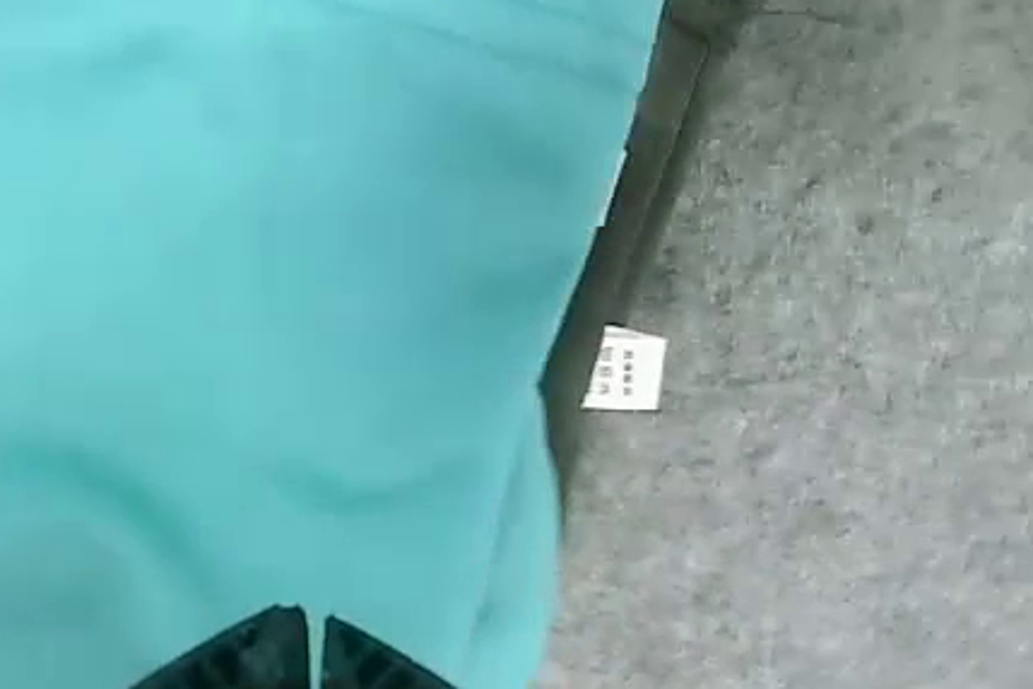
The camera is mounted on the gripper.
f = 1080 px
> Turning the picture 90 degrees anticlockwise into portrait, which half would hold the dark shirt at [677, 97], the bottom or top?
top
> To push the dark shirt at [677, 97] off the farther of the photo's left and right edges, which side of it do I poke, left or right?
right
